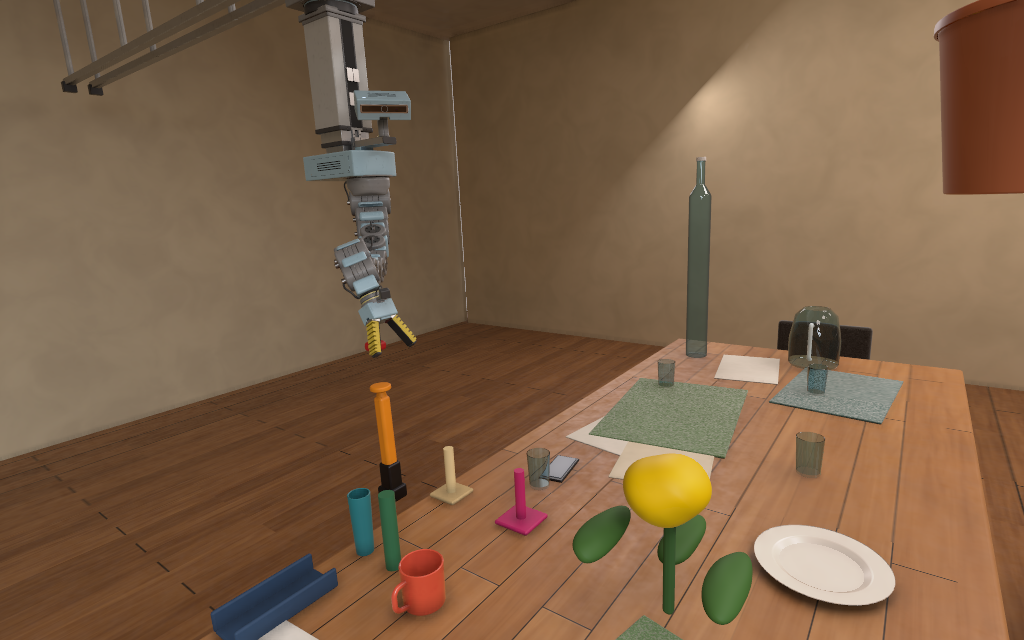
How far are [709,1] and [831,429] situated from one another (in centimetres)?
444.9

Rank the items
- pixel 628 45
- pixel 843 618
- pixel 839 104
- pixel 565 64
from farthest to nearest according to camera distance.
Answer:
pixel 565 64, pixel 628 45, pixel 839 104, pixel 843 618

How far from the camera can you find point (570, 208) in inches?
239.43

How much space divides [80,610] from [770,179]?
5411mm

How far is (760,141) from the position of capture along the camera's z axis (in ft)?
15.786

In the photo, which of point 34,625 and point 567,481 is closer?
point 567,481

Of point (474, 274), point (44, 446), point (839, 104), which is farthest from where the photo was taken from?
point (474, 274)

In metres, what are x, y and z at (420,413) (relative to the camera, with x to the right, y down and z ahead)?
(-0.710, 0.725, 4.220)

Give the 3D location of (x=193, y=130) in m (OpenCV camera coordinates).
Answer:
(-2.644, -1.573, 4.515)

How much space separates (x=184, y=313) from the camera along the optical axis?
4.587 metres

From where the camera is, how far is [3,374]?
370.4 centimetres

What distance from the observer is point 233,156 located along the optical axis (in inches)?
188.68

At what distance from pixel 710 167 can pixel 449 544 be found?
473.5cm

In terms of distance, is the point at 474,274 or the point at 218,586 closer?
the point at 218,586

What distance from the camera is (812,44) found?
4443 mm

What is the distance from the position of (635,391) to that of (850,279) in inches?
134.44

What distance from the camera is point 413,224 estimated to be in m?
6.553

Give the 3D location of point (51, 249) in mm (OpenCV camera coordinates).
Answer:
(-3258, -499, 3848)

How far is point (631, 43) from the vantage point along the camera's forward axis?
5316mm

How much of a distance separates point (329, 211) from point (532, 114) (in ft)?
8.153

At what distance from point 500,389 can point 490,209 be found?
2.872 metres

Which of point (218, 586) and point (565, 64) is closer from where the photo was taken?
point (218, 586)

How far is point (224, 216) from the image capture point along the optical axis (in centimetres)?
477.7
